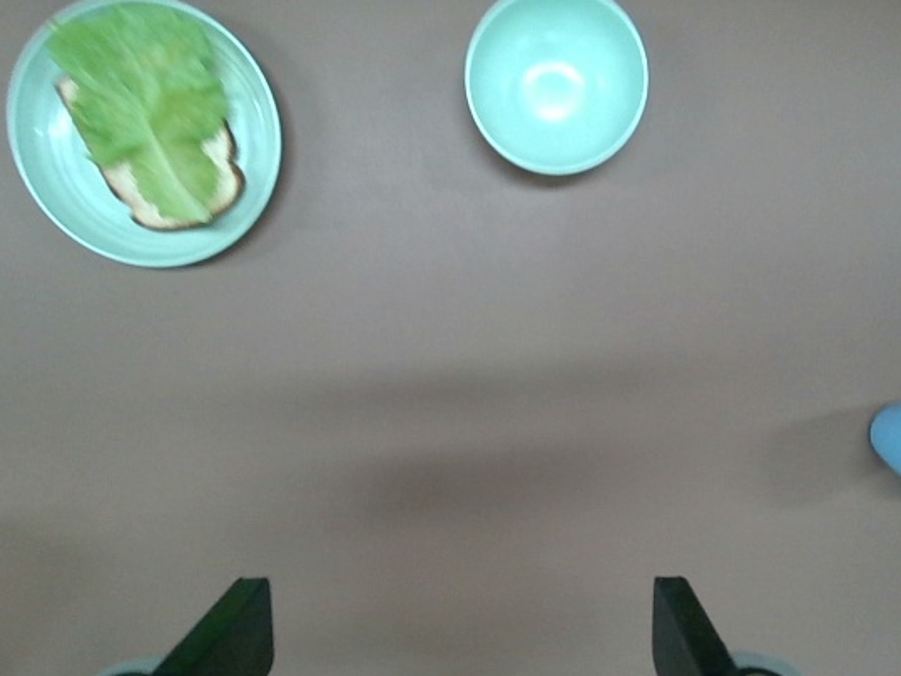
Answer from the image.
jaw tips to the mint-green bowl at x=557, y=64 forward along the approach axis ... 14in
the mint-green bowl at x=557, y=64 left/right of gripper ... right
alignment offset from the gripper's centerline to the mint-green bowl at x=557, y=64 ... right by 2in; up by 10in
